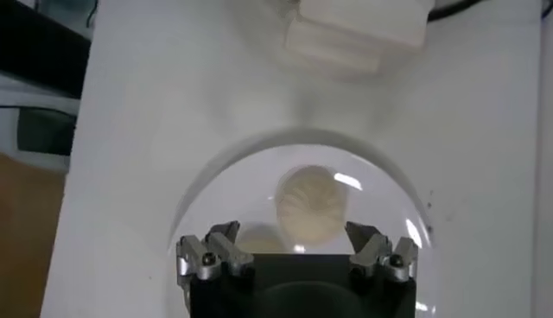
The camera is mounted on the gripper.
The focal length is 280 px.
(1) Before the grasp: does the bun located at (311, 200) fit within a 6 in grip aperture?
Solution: yes
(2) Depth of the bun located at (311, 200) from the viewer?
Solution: 13.3 in
